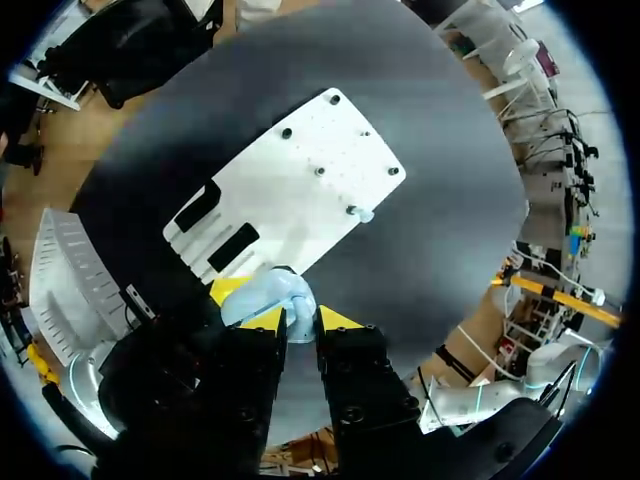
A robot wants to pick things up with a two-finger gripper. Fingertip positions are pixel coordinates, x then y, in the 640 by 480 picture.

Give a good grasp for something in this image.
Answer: [[350, 227], [362, 200]]

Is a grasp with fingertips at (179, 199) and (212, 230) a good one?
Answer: Yes

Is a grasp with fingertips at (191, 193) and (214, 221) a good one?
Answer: Yes

